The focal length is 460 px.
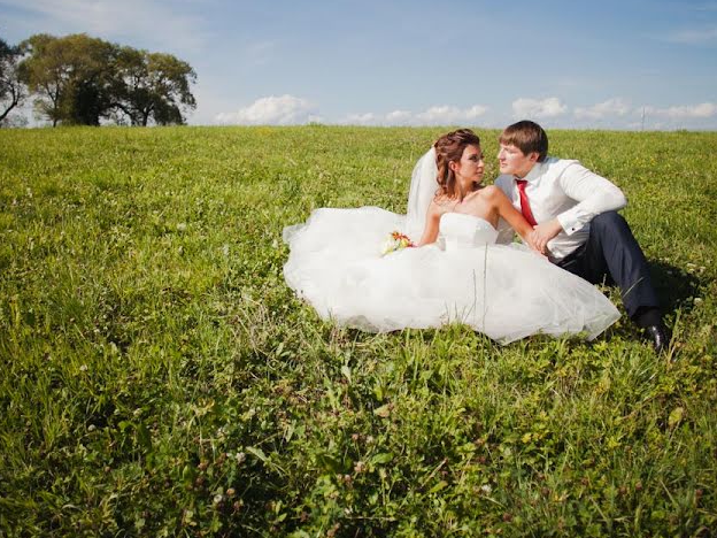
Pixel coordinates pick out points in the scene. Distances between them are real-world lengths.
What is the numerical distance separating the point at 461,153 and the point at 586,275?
2144 millimetres

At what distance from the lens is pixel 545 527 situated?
2.61 metres

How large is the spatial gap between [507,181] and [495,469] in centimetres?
411

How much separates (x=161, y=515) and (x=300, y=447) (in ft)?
2.96

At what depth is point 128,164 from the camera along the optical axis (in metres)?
11.9

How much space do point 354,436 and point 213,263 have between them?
3.46 m

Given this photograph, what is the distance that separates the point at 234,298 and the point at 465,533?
334cm

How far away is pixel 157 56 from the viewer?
58.9m

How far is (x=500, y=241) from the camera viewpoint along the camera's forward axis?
6.07m

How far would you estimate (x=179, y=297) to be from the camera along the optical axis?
16.7 feet

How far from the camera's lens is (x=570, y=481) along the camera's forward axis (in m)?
2.89

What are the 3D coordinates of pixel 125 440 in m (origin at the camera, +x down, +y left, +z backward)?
(1.13, 1.54, -3.13)

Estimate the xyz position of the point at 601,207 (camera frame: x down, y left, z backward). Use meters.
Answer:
(-0.68, -2.65, -4.99)

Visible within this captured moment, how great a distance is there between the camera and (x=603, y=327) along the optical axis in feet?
14.2

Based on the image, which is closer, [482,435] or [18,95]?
[482,435]

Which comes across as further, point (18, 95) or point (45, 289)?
point (18, 95)

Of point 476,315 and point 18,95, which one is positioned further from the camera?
point 18,95

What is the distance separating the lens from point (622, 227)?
196 inches

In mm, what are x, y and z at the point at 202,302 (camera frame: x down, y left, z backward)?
(348, 1654, -4932)

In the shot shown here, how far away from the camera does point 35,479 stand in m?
2.79

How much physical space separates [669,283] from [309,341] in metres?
4.37

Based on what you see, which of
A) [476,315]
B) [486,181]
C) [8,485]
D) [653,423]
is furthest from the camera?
[486,181]

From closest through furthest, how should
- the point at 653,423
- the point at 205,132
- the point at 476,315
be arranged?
1. the point at 653,423
2. the point at 476,315
3. the point at 205,132
